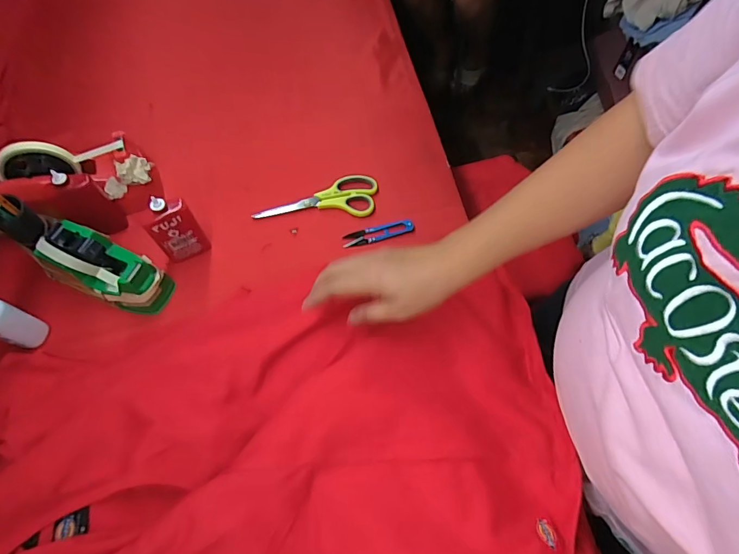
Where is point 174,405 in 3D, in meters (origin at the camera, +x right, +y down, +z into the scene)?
(-0.213, 0.141, 0.454)

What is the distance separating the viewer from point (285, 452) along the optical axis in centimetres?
43.8

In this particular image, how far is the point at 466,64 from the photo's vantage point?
4.903 ft

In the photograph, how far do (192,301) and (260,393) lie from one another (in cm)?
16.6

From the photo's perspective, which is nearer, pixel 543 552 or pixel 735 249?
pixel 735 249

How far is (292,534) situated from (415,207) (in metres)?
0.45

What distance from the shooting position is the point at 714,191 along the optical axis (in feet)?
0.70

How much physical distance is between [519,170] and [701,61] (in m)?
0.60

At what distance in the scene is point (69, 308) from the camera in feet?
1.83

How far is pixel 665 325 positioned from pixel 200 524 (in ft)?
1.43

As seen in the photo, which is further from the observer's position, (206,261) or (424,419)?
(206,261)

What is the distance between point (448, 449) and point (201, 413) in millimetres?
269

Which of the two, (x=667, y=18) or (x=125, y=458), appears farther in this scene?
(x=667, y=18)

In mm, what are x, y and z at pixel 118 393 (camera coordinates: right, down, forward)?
(-281, 130, 466)

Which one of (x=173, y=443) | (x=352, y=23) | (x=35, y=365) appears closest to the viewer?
(x=173, y=443)

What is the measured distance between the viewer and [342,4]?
0.86 m

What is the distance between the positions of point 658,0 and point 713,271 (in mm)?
1279

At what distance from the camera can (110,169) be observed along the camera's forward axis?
0.56 meters

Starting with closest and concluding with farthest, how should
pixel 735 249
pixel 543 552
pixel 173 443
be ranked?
1. pixel 735 249
2. pixel 543 552
3. pixel 173 443

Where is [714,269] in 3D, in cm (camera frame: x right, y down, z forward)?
(16.8, -0.4, 20.4)

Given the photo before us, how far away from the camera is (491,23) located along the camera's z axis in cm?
136.5

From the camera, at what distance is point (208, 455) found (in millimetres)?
434

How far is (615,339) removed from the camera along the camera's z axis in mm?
303
